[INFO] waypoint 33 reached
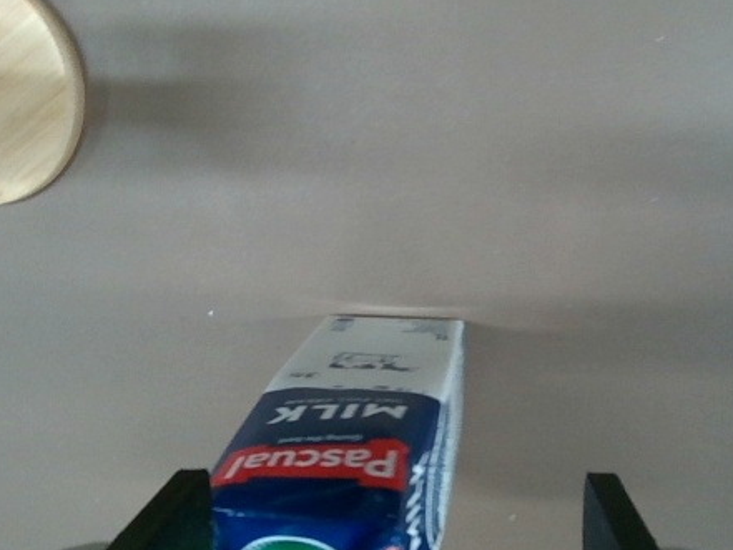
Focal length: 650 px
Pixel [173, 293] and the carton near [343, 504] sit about 22 centimetres from each other.
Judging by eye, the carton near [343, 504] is 17 centimetres from the camera.
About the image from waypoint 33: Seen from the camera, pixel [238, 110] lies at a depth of 34 centimetres.
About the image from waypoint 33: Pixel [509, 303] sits 34 centimetres from the camera.
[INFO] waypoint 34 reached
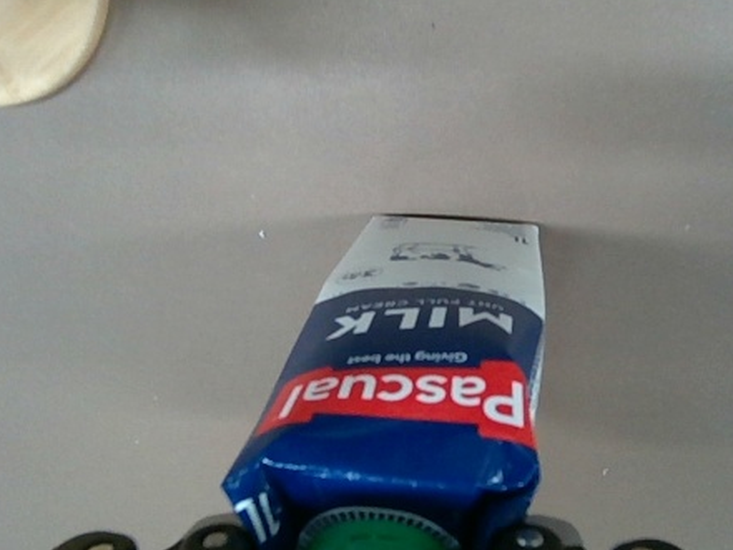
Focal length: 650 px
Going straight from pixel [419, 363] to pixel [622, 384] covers 20 centimetres.
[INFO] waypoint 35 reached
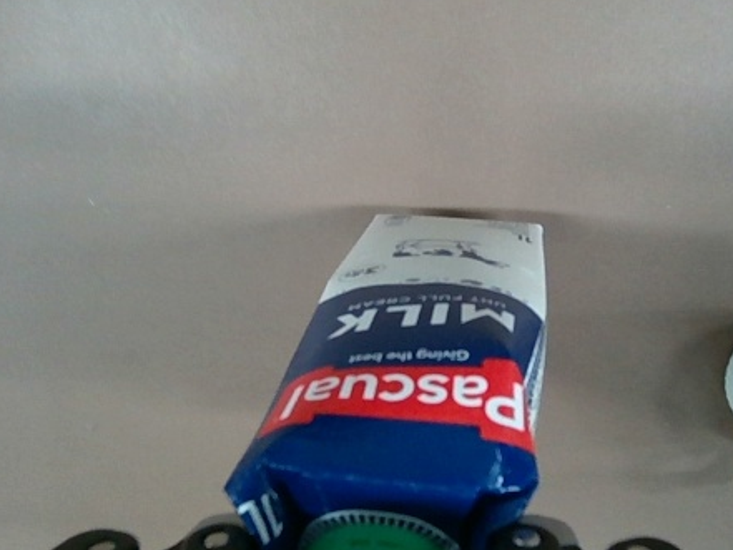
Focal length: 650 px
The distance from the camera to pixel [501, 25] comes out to 29 centimetres.
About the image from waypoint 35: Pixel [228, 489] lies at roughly 12 centimetres from the camera.
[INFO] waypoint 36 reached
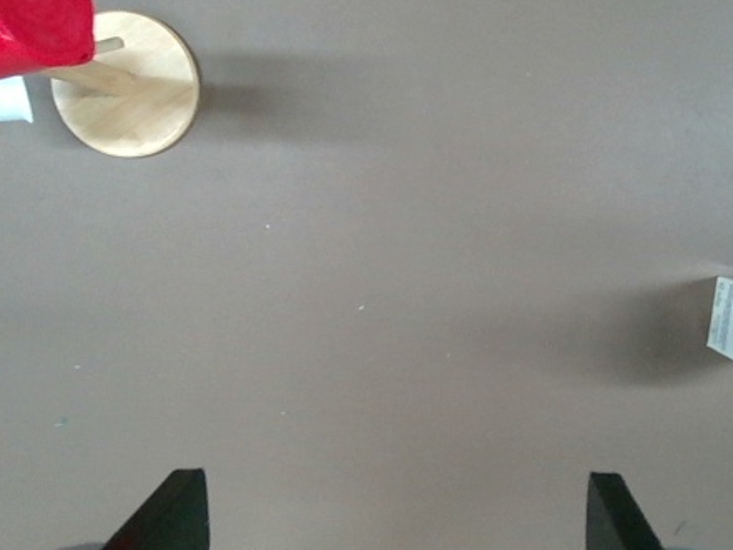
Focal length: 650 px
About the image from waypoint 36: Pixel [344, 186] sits 60 centimetres from the camera.
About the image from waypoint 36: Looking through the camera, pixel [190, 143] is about 60 centimetres away.
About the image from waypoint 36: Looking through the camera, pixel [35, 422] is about 65 centimetres away.
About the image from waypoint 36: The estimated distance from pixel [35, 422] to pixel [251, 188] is 31 centimetres.
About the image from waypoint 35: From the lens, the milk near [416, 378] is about 13 centimetres away.
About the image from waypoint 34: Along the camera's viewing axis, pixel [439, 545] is 12 centimetres out.
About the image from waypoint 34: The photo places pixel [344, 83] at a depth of 28 centimetres.
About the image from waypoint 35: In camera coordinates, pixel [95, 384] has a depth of 38 centimetres.
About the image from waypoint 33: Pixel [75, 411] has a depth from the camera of 40 centimetres.
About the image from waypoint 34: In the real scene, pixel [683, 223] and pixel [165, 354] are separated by 26 centimetres, point to point.
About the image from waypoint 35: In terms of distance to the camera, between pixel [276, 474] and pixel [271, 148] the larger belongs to pixel [271, 148].
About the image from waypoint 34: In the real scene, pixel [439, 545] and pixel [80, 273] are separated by 28 centimetres, point to point.
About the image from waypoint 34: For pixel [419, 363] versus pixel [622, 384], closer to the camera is pixel [419, 363].
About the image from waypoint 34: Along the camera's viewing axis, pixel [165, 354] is 35 centimetres out.
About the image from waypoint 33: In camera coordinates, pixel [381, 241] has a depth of 34 centimetres.
